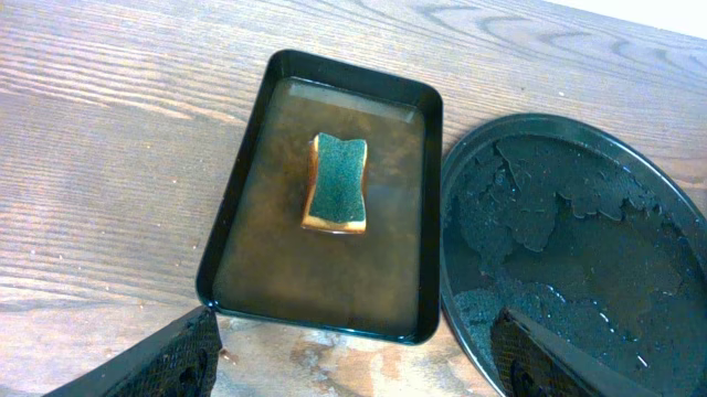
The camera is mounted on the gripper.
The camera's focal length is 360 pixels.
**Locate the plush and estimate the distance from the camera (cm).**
not found

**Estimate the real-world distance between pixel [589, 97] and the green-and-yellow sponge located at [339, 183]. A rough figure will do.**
41 centimeters

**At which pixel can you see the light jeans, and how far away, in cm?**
no light jeans in this image

